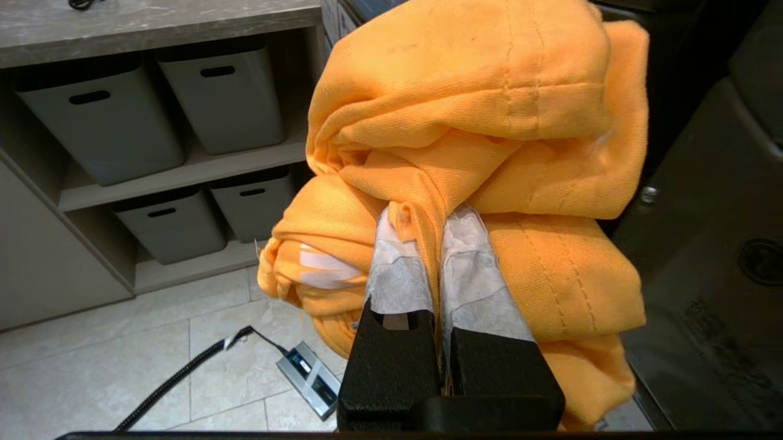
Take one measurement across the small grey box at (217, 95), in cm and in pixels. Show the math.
True size ≈ 23.5 cm
Edges: (180, 104), (273, 84)
Apparent size = √((273 - 180)² + (104 - 84)²) = 95 px
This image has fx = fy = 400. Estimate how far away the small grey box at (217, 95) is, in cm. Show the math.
Depth = focal length × true size / apparent size = 400 × 23.5 / 95 = 98.9 cm
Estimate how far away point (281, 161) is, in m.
1.163
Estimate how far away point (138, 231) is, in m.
1.223
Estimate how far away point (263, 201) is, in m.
1.309
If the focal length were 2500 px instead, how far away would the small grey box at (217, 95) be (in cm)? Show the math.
Depth = focal length × true size / apparent size = 2500 × 23.5 / 95 = 618.4 cm
